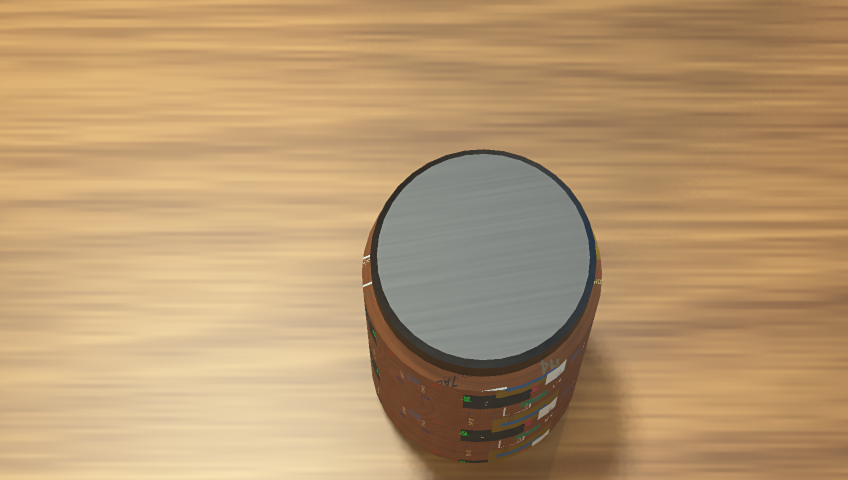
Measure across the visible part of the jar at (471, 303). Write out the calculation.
True size ≈ 6.7 cm
Opposite edges: (362, 273), (588, 336)
Apparent size = √((588 − 362)² + (336 − 273)²) = 235 px
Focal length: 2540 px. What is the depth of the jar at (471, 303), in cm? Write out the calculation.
Distance from the camera = focal length × true size ÷ apparent size = 2540 × 6.7 ÷ 235 = 72.4 cm
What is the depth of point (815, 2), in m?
0.881
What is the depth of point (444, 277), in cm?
70.7
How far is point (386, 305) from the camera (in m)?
0.706
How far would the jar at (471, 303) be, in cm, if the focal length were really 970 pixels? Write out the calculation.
Distance from the camera = focal length × true size ÷ apparent size = 970 × 6.7 ÷ 235 = 27.7 cm
